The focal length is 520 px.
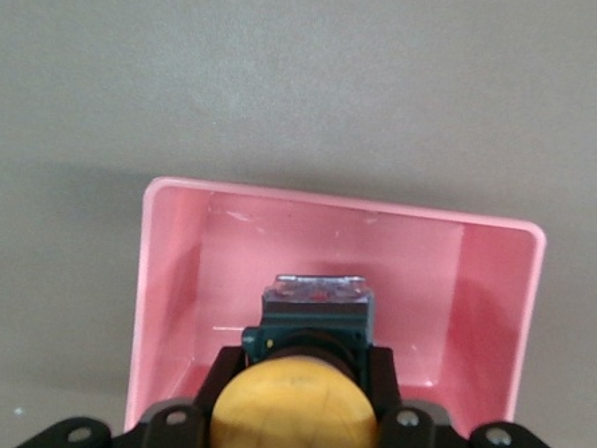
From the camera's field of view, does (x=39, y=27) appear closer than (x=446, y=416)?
No

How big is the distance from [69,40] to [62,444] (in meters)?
0.19

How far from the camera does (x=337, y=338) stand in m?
0.15

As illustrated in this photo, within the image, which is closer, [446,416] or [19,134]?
[446,416]

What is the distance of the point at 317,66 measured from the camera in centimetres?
24.3

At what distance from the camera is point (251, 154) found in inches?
9.87

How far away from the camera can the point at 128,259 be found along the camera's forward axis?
0.26m

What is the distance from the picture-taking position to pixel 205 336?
0.27m

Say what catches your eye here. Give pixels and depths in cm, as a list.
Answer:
- pink box [167,271]: 20.6 cm
- yellow cap [295,432]: 11.6 cm

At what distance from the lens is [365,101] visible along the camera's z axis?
0.804 ft

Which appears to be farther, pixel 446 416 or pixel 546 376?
pixel 546 376

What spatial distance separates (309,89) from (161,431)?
0.17 meters

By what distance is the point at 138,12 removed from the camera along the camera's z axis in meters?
0.24

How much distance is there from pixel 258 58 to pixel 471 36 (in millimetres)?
103

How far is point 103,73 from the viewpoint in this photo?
0.804 feet

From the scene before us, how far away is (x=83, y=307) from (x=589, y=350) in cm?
26.0

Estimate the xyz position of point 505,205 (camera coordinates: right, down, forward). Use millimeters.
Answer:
(104, -9, 253)

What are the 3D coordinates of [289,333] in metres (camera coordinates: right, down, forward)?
(-0.002, 0.031, 0.151)
